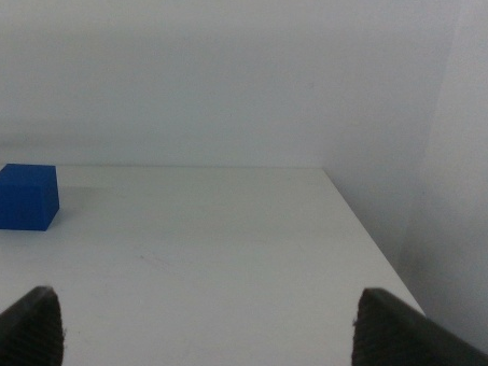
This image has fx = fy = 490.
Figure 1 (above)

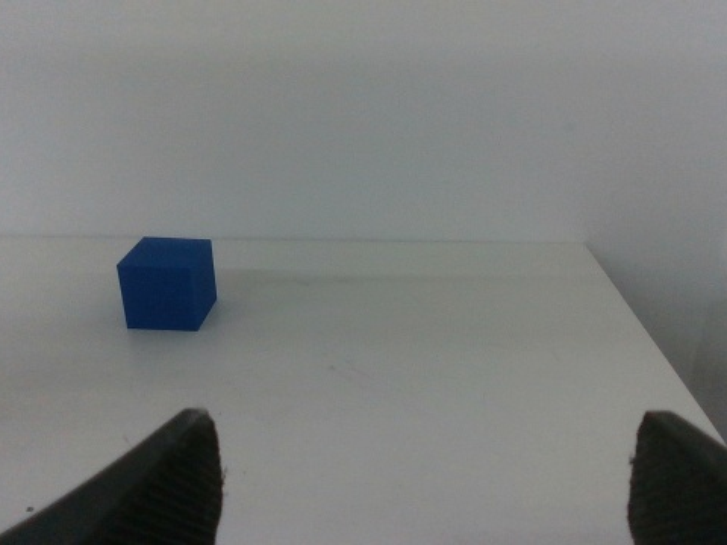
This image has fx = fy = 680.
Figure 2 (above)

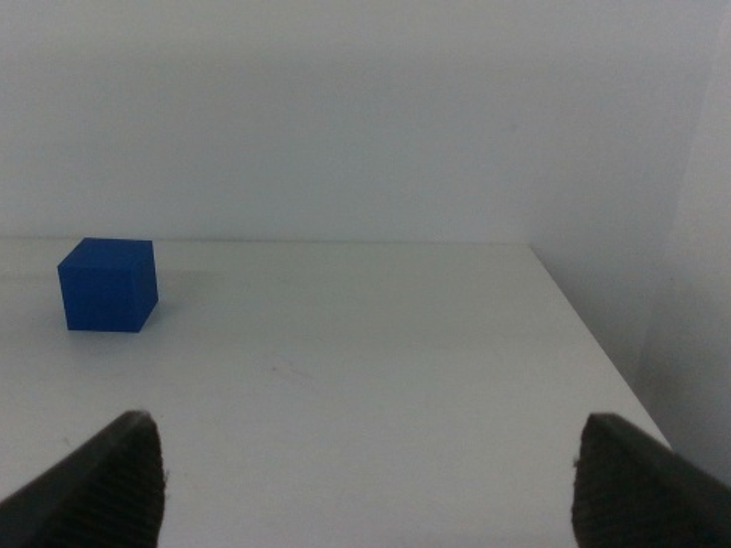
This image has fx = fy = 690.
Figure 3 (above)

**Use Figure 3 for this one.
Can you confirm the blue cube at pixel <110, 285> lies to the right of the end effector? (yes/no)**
no

